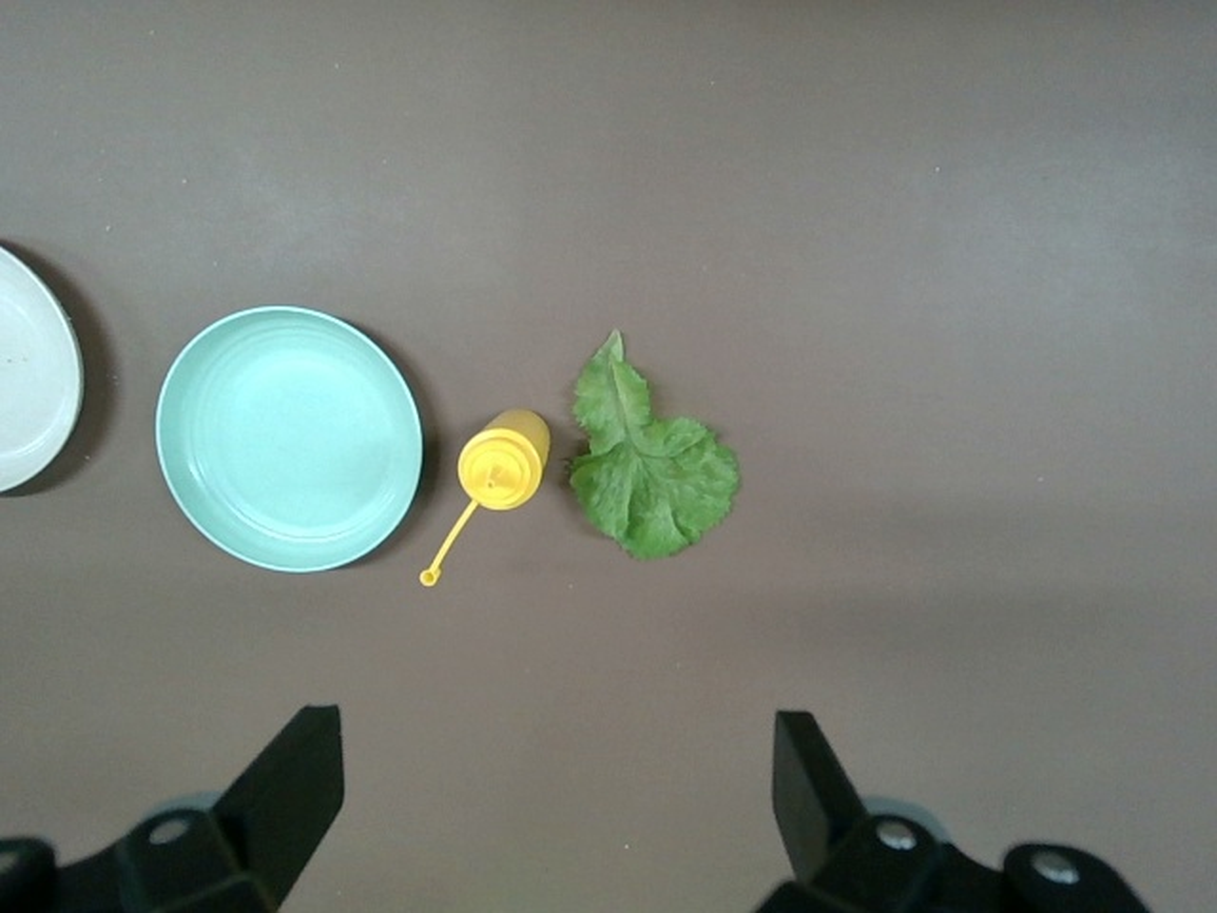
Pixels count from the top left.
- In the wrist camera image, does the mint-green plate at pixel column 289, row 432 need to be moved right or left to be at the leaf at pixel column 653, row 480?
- right
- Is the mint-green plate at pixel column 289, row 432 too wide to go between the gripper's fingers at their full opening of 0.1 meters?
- yep
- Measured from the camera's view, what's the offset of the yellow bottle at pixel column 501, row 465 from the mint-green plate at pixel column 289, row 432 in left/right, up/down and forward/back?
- right by 0.184 meters, down by 0.024 meters, back by 0.150 meters
